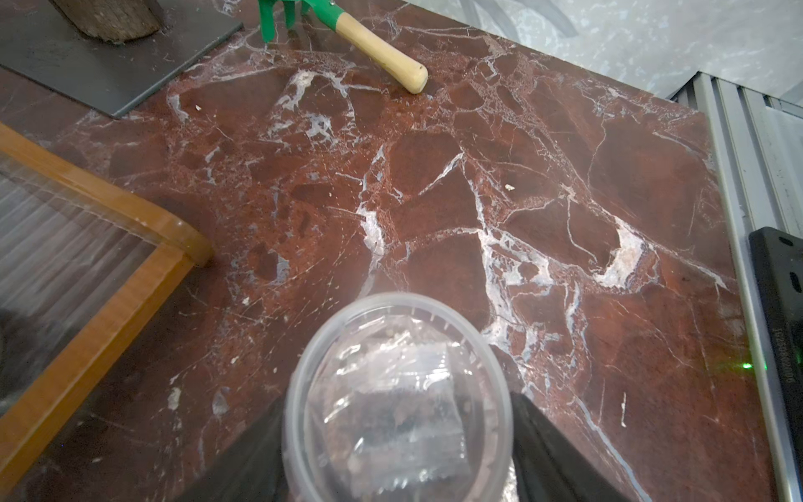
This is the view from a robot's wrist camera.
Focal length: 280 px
In the wrist camera image, the vertical offset of the dark base plate @ <107, 75> from the gripper's pointing line is 4 inches up.
The dark base plate @ <107, 75> is positioned to the gripper's left.
Along the tool axis, the dark base plate @ <107, 75> sits beyond the tool tip by 7 inches.
